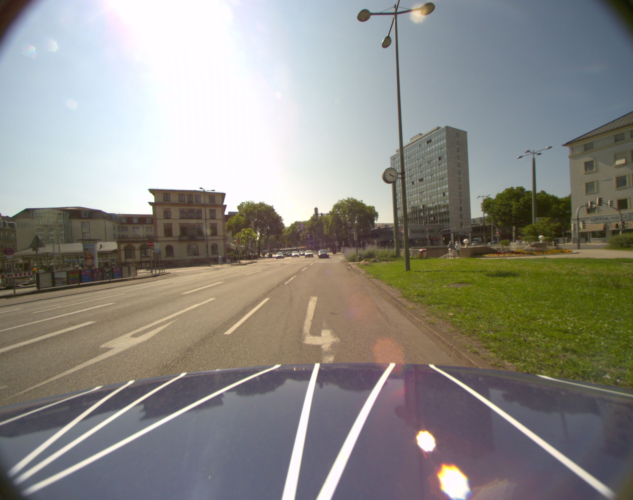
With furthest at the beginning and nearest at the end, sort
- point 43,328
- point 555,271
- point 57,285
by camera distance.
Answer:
point 57,285, point 555,271, point 43,328

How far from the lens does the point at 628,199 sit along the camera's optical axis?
35.4 m

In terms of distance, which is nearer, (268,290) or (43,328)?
(43,328)

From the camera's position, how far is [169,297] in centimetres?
870

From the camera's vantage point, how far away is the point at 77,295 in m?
11.1

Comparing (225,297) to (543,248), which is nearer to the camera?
(225,297)

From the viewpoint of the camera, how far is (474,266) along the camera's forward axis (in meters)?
10.4

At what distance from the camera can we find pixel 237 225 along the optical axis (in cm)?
7017

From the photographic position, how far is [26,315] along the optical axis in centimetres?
719

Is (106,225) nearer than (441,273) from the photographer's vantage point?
No

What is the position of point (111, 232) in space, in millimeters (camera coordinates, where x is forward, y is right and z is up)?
(66224, -61461, 6101)

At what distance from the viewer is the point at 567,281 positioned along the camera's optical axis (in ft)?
19.4

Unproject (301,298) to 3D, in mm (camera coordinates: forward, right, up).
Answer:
(7669, -572, -1573)

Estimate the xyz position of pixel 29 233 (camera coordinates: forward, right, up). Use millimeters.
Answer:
(57244, -74125, 4799)

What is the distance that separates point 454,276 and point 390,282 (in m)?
2.31

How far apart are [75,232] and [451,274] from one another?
8880 centimetres

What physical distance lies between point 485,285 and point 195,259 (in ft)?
172

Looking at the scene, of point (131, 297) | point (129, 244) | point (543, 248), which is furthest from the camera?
point (129, 244)

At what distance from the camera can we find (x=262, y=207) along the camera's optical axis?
7601cm

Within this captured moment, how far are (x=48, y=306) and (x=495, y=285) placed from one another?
51.6 feet

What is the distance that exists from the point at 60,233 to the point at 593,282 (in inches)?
3568

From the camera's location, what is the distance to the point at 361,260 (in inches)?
844

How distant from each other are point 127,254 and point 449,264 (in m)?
55.8
